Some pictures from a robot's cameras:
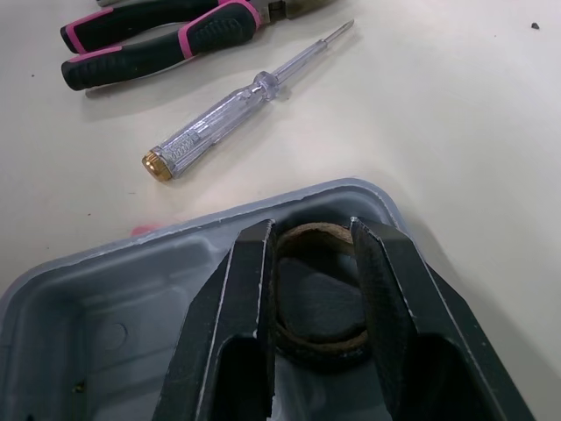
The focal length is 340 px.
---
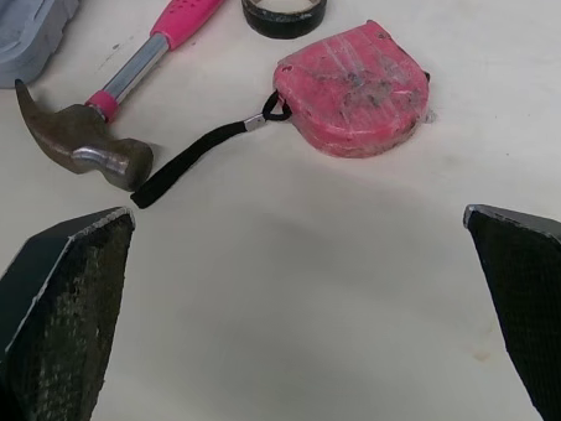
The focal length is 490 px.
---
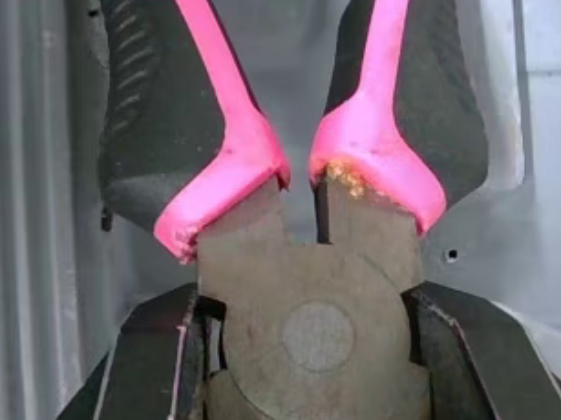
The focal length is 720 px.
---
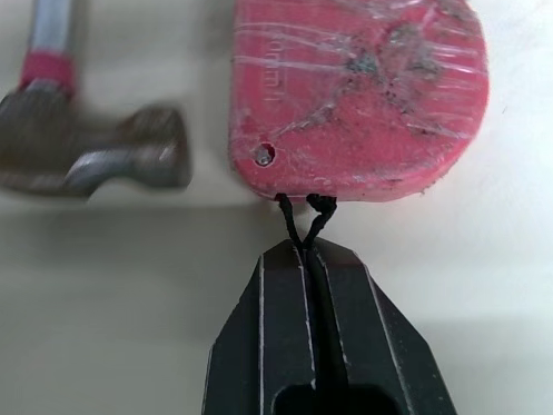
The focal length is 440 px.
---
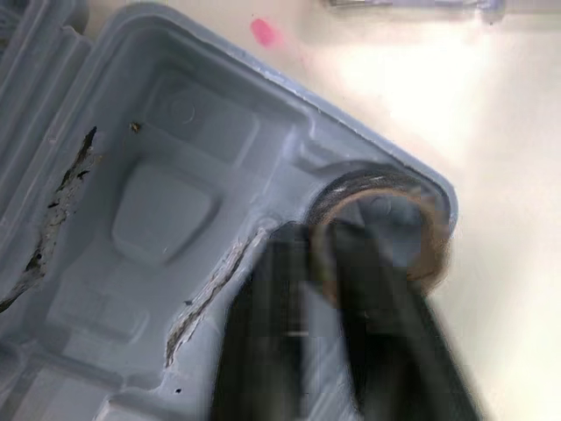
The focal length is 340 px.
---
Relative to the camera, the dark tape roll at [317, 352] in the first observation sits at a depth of 9.1cm.
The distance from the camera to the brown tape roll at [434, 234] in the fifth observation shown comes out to 9.9cm.
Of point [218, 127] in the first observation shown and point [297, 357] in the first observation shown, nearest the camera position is point [297, 357] in the first observation shown.
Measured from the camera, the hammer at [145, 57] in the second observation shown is 22.2cm away.
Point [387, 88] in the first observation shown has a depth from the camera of 16.2cm.
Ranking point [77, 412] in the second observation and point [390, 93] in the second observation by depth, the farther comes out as point [390, 93] in the second observation.
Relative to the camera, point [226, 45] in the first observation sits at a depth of 16.9cm.
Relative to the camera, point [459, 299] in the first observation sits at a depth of 6.3cm.
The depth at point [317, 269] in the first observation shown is 10.8cm.
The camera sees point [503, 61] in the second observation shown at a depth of 23.6cm.
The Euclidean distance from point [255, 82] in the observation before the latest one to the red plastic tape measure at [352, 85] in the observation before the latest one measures 1.9cm.
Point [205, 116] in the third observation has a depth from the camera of 8.6cm.
